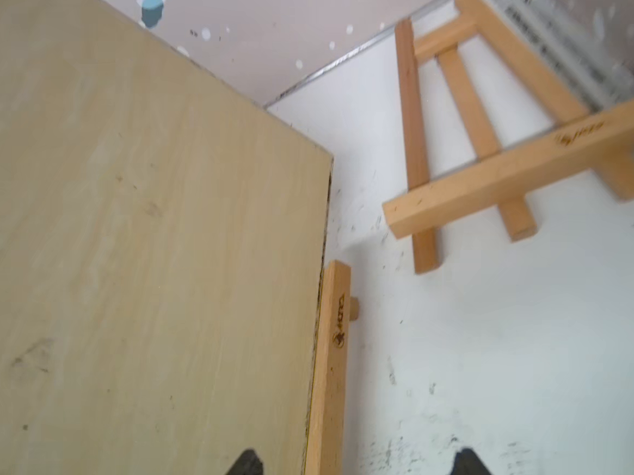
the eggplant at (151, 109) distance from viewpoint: No eggplant in this image
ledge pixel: (327, 389)
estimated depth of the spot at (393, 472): 24.6cm
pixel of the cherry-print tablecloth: Not in the image
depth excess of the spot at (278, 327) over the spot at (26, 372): 7.9cm
